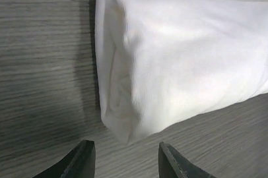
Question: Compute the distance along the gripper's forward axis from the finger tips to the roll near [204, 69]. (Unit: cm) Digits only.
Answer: 3.7

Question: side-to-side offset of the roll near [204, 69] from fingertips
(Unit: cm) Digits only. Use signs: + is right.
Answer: 4.6

